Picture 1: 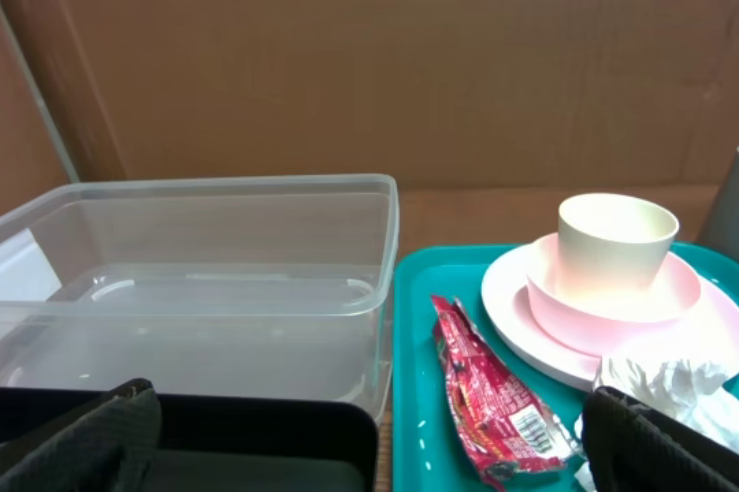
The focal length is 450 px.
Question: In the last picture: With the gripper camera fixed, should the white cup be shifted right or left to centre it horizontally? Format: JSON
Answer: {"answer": "left"}

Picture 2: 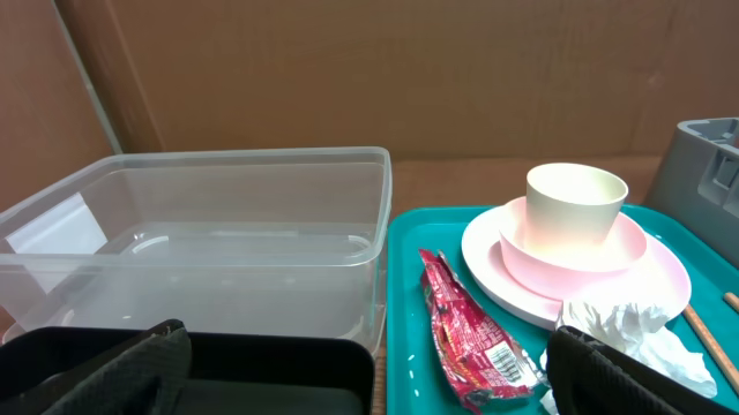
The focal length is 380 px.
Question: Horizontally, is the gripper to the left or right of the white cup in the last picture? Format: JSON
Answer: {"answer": "left"}

